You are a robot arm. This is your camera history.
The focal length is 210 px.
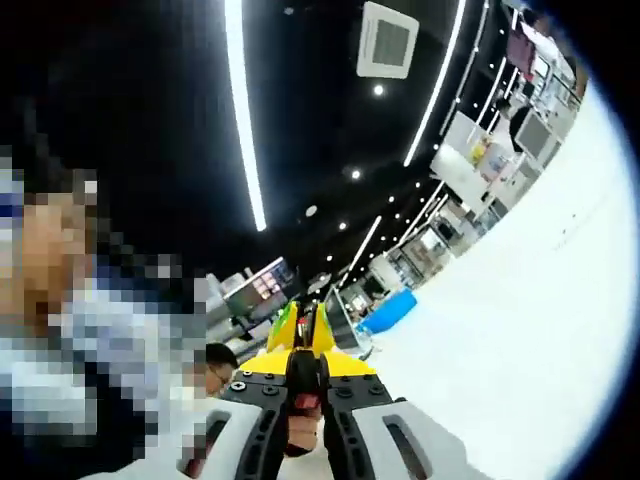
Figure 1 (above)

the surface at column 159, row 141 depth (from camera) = 1.59 m
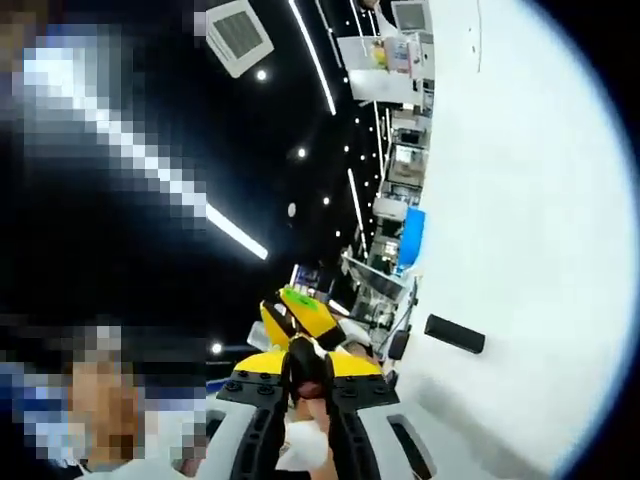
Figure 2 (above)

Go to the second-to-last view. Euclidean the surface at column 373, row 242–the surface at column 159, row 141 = 5.34 m
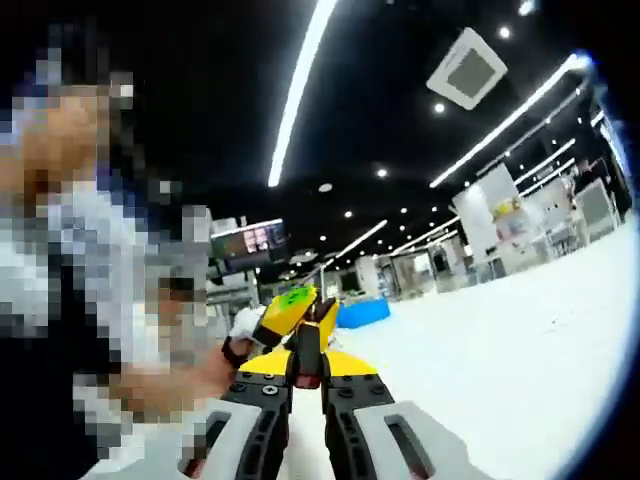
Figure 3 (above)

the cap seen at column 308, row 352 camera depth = 0.11 m
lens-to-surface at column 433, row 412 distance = 0.14 m
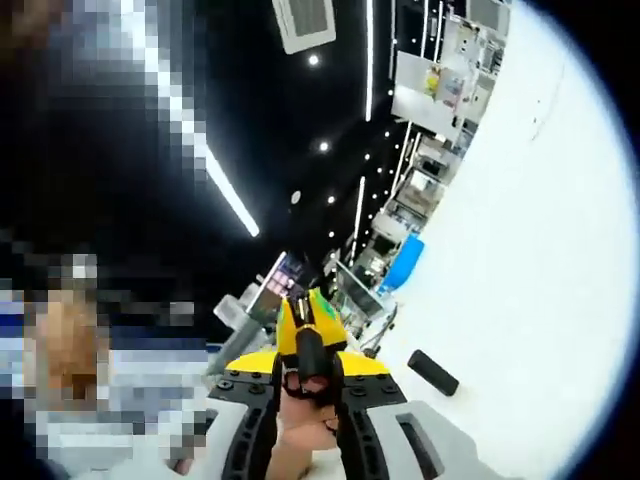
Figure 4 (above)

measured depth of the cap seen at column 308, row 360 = 0.10 m
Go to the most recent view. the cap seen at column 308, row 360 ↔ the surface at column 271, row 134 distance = 2.96 m
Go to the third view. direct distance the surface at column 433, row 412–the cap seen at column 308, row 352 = 0.18 m
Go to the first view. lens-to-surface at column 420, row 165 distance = 4.72 m
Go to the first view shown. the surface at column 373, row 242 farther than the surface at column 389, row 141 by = 2.14 m
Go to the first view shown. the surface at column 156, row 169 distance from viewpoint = 1.81 m
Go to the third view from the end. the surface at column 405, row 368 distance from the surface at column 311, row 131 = 4.17 m
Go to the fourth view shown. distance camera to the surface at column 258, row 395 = 0.06 m
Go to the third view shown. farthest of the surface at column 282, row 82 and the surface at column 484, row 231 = the surface at column 484, row 231
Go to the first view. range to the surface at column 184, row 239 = 2.85 m
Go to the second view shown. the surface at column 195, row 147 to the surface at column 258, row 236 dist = 1.74 m
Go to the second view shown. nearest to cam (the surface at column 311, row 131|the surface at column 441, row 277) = the surface at column 441, row 277
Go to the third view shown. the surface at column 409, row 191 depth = 4.07 m
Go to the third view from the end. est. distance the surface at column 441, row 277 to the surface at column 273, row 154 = 3.28 m
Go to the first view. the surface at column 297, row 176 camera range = 3.18 m
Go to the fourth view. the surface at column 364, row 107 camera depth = 3.52 m
